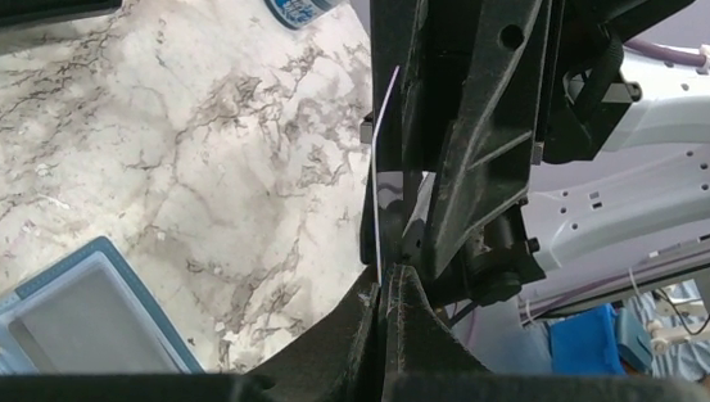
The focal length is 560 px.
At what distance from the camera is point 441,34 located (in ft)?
0.65

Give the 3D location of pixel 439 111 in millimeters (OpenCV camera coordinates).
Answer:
(32, -33, 203)

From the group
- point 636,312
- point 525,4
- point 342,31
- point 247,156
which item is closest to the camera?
point 525,4

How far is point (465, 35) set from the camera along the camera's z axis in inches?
7.71

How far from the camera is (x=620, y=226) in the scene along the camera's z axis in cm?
46.0

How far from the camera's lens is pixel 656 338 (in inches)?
37.18

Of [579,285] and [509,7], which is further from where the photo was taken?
[579,285]

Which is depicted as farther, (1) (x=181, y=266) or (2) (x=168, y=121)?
(2) (x=168, y=121)

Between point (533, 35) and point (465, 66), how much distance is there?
0.085ft

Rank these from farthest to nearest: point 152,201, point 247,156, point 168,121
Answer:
point 247,156 → point 168,121 → point 152,201

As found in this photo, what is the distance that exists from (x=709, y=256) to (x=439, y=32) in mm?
729

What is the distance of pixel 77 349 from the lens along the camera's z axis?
27.1 cm

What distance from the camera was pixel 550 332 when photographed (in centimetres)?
97.0

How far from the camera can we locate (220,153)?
422mm

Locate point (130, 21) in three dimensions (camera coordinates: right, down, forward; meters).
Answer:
(-0.151, -0.122, 0.395)

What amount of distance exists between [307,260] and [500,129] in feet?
0.96

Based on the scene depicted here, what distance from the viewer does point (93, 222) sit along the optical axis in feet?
1.04

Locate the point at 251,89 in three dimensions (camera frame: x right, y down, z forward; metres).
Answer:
(-0.086, -0.095, 0.484)

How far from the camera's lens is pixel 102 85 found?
0.35 m

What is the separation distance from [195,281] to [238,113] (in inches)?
6.08

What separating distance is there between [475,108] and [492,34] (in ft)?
0.09

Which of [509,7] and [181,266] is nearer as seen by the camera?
[509,7]

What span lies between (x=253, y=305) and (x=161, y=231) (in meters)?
0.08
